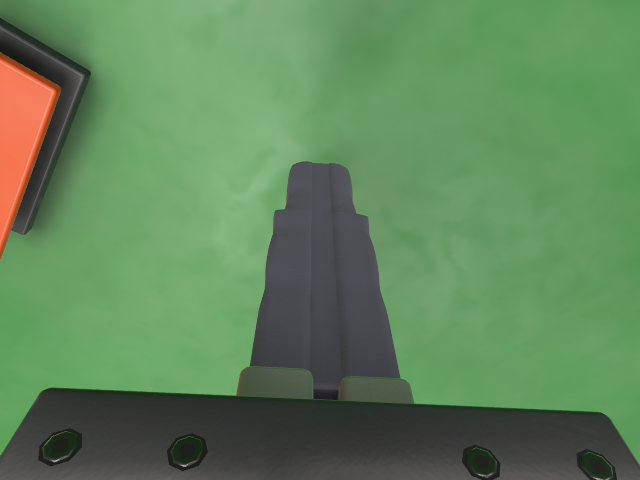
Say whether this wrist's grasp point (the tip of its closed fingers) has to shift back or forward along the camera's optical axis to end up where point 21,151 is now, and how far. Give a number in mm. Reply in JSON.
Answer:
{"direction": "forward", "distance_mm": 19}

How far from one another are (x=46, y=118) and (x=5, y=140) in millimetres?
21

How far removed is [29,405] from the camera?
1.069 ft

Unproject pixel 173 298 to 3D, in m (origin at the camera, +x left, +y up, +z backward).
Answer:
(0.089, -0.036, -0.273)

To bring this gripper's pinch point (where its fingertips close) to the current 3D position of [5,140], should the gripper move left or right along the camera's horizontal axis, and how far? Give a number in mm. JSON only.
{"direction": "left", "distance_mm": 128}

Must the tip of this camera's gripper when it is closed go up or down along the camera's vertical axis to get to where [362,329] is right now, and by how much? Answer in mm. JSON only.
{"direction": "down", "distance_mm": 39}

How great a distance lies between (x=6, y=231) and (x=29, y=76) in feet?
0.254

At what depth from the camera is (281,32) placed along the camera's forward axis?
193 millimetres

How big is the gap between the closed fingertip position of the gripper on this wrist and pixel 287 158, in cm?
6.3

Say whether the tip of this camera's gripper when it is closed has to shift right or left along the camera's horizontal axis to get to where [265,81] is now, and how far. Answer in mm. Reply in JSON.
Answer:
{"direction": "left", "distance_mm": 24}

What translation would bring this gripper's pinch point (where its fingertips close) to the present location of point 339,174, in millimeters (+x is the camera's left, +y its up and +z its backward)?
(-7, 1, 14)

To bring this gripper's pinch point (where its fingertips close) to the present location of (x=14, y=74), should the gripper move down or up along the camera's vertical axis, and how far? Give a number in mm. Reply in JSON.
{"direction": "up", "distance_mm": 42}

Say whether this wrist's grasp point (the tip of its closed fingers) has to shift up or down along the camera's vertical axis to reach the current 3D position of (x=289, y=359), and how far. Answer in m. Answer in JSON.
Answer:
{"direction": "down", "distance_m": 0.043}

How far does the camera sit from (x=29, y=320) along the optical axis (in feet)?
0.923

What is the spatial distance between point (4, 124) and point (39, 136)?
1.3 cm

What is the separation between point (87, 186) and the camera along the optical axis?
232 mm

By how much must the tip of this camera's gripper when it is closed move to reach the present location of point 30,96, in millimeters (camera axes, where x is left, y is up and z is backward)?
(112, 35, -7)

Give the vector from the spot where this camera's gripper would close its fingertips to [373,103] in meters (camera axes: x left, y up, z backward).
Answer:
(-0.026, 0.043, -0.043)

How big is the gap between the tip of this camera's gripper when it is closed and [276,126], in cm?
6.3

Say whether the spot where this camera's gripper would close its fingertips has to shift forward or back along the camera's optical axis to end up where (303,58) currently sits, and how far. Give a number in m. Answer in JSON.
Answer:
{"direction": "forward", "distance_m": 0.032}
